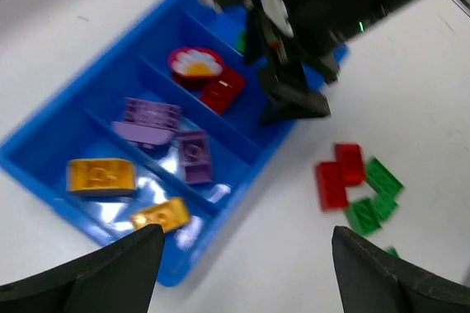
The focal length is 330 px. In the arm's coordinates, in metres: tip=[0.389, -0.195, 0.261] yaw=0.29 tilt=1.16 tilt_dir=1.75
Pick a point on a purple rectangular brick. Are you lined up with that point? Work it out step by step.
Purple rectangular brick: pixel (195, 152)
Going straight down, the gripper lands at: (203, 264)
Error right in the picture: about -0.017 m
Error up in the picture: about 0.120 m
Picture right, in the arm's axes = (cos(yaw), sin(yaw)) = (cos(0.29), sin(0.29)) = (0.958, 0.286)
Picture up, in the arm's axes = (-sin(yaw), cos(yaw)) = (-0.286, 0.958)
Move = error right * picture right + error up * picture up = -0.017 * (0.958, 0.286) + 0.120 * (-0.286, 0.958) = (-0.051, 0.110) m
Target = tip + move = (0.389, -0.195) + (-0.051, 0.110) = (0.338, -0.085) m
Length of the move = sqrt((-0.051)^2 + 0.110^2) = 0.121 m
Lined up (within 0.02 m)? 0.121 >= 0.02, so no
